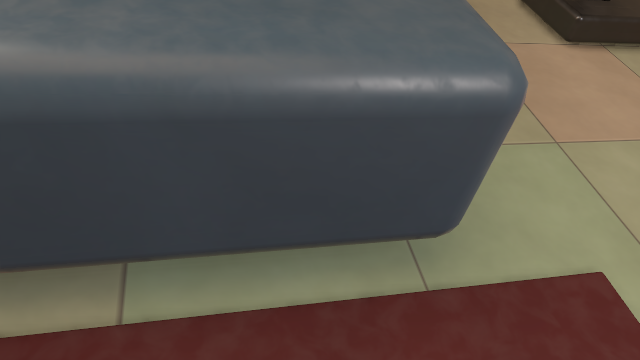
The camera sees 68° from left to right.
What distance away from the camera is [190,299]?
0.748 m

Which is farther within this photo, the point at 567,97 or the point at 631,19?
the point at 631,19

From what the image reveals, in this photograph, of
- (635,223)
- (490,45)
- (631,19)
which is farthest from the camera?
(631,19)

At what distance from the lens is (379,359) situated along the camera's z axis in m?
0.701

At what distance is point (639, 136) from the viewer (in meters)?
1.267

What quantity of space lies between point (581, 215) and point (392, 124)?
0.673 m

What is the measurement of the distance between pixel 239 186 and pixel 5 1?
316 millimetres

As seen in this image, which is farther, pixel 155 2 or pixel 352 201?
pixel 352 201

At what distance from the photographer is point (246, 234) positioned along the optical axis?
2.125ft

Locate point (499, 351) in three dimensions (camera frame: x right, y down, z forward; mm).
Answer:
(280, 267, 737)

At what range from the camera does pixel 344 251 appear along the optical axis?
0.857 meters

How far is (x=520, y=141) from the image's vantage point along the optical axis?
1.175 m

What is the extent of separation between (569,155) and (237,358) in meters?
0.932

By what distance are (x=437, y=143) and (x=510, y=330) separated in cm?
37.3

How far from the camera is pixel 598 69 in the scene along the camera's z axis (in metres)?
1.515

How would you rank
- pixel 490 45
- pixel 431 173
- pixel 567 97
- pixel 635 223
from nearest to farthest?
1. pixel 490 45
2. pixel 431 173
3. pixel 635 223
4. pixel 567 97

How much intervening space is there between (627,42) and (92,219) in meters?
1.826

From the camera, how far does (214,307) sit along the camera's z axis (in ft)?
2.439

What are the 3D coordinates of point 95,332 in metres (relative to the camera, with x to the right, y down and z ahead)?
(-0.318, 0.216, 0.671)

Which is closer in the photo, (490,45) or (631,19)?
(490,45)

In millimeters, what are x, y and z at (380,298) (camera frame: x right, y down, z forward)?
(99, 194, 776)

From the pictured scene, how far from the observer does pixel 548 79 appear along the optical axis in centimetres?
142.2

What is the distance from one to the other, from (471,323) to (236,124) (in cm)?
51.3
